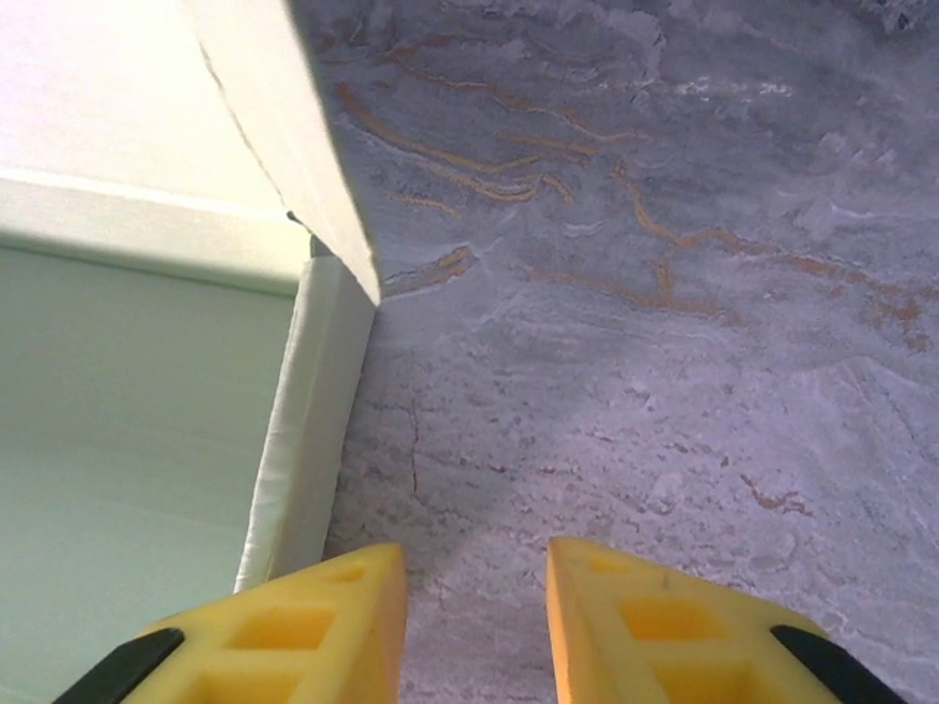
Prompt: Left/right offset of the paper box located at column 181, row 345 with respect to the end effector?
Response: left by 63 mm

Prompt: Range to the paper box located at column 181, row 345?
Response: about 122 mm

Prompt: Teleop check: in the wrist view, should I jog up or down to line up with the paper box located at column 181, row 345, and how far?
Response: up by 21 mm

